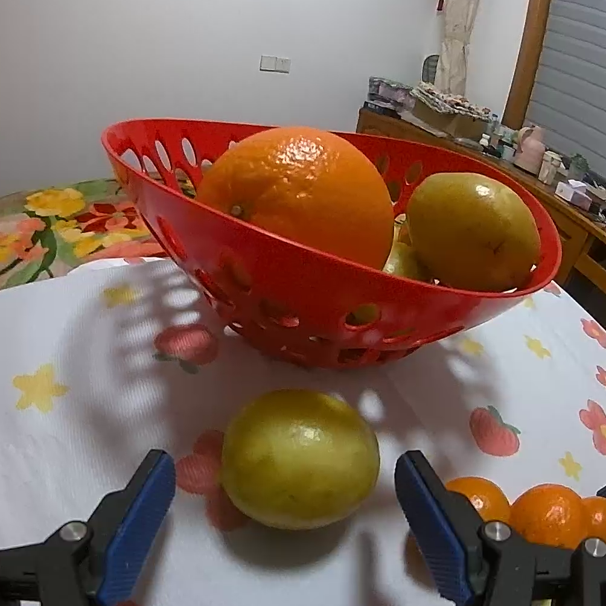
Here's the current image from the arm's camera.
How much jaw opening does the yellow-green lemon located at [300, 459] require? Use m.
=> About 0.053 m, judging by the image.
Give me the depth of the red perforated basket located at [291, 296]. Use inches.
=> The depth is 4.5 in.
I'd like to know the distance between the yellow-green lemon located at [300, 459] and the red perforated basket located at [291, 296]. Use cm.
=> Approximately 5.0 cm.
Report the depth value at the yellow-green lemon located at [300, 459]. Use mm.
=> Roughly 106 mm from the viewpoint.
